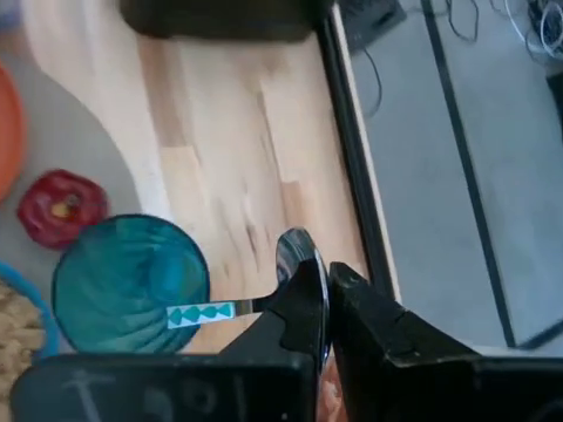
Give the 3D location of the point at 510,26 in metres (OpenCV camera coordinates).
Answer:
(1.332, -1.073, 2.158)

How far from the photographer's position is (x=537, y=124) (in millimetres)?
2183

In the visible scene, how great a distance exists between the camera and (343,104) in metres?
0.49

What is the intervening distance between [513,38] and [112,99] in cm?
249.4

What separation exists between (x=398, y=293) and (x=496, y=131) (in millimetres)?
1891

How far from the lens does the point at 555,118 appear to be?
227.0 cm

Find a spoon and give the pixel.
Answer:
(208,313)

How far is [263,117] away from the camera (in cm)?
45.1

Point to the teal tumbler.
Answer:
(130, 283)

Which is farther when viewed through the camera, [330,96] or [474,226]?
[474,226]

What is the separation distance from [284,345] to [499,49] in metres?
2.54

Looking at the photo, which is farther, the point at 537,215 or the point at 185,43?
the point at 537,215

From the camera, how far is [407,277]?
64.00 inches

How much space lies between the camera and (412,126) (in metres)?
1.73

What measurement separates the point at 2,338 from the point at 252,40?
386mm

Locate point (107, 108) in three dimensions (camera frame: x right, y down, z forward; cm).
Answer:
(-17.1, -10.1, 37.7)

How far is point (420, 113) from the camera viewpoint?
1.76 m

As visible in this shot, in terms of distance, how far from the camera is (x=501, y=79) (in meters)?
2.07

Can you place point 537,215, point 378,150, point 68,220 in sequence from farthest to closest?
point 537,215 > point 378,150 > point 68,220
